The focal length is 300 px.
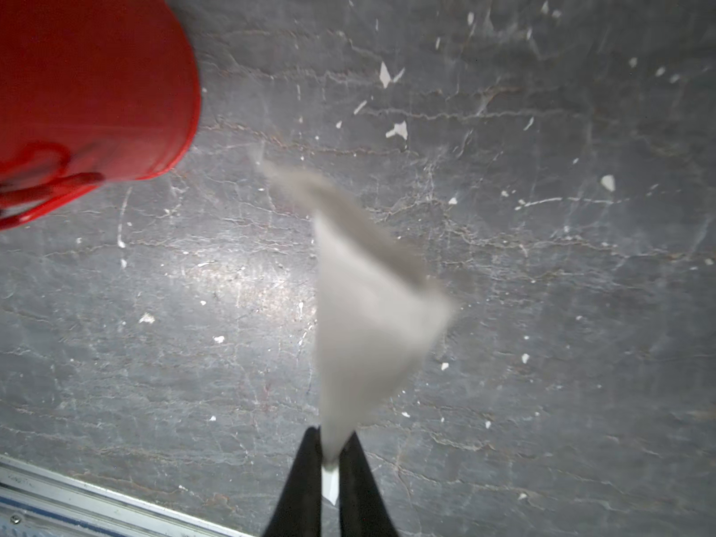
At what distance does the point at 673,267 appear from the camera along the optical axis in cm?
18.3

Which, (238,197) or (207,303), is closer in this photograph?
(238,197)

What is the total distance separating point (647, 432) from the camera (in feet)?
0.743

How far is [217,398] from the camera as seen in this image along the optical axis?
22.2cm

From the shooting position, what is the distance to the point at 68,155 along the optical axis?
8.6 centimetres

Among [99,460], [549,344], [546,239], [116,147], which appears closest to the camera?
[116,147]

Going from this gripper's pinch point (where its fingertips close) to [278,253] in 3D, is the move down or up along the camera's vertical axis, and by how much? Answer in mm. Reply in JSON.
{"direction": "up", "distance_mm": 60}

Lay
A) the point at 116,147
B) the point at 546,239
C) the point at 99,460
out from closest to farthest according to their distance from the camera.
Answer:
the point at 116,147 < the point at 546,239 < the point at 99,460

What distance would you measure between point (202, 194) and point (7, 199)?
0.316 ft

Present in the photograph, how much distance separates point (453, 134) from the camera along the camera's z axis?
0.157 meters

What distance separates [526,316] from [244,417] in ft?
0.694

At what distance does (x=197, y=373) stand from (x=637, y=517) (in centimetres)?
36.2

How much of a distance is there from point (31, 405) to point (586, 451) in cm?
43.9

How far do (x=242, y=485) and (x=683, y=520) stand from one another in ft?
1.166

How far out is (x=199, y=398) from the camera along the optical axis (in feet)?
0.731

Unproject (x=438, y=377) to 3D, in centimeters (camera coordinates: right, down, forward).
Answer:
(5.4, 7.0, 21.1)

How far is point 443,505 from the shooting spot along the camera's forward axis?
10.22 inches

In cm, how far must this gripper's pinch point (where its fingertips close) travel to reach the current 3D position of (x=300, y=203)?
11.6

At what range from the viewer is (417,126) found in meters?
0.156

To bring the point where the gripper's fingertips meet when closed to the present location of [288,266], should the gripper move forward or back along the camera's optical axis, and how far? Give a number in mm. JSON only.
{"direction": "forward", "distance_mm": 88}

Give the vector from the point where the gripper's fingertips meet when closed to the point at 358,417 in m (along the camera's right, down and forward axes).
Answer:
(0.007, 0.053, 0.130)

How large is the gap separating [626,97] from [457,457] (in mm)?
233

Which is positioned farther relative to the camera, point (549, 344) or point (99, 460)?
point (99, 460)

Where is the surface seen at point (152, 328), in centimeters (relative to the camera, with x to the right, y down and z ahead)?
(-14.5, 3.9, 20.1)

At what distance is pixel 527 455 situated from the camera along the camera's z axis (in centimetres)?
23.7

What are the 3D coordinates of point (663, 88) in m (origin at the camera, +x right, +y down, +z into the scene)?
(0.140, -0.077, 0.151)
